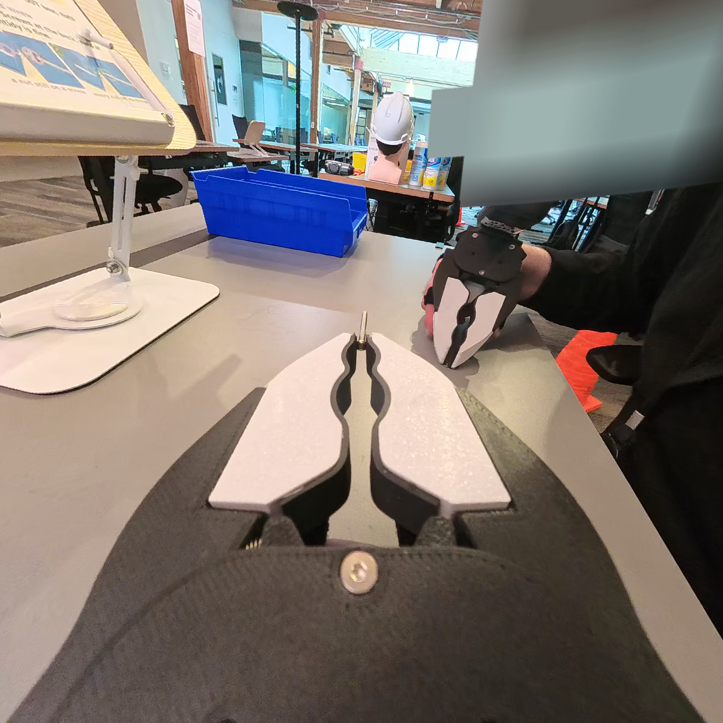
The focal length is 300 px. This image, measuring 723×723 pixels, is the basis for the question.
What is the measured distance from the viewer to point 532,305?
42.5cm

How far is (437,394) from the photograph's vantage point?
3.62 inches

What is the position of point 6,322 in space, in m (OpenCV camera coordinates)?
(-0.327, -0.036, 0.279)

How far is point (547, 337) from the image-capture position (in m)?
2.121

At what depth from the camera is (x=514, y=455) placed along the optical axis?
7.3cm

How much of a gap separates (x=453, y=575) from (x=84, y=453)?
0.802 ft

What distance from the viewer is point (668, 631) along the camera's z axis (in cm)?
16.0

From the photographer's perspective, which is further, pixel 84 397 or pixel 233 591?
pixel 84 397

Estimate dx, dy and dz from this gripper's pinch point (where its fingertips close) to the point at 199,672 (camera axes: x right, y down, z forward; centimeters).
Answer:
(-2.1, 5.1, -10.3)

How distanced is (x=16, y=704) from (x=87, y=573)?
1.67 inches

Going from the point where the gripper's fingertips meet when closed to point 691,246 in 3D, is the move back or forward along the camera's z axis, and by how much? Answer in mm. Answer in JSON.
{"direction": "forward", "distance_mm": 149}

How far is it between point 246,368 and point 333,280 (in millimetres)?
249

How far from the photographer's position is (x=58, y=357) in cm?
25.9

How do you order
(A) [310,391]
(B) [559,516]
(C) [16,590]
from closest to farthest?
(B) [559,516] → (A) [310,391] → (C) [16,590]

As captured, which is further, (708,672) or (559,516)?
(708,672)

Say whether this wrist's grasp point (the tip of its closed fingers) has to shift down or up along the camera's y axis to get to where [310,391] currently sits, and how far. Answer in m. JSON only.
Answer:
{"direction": "down", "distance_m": 0.019}

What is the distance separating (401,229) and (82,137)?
6.718 ft

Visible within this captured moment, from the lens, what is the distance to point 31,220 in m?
2.669

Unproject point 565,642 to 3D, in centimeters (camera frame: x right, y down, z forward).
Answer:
(2.8, 3.9, 4.2)

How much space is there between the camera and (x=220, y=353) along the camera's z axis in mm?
298

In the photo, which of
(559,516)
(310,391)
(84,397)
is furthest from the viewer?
(84,397)

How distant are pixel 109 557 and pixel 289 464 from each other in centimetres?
3.5

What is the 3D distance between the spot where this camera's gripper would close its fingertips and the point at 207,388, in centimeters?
17.7

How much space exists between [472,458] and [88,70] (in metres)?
0.427

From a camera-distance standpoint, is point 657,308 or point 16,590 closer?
point 16,590

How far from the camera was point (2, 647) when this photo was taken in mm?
124

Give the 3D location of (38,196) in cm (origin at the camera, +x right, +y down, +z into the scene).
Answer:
(-346.8, -176.9, 325.8)
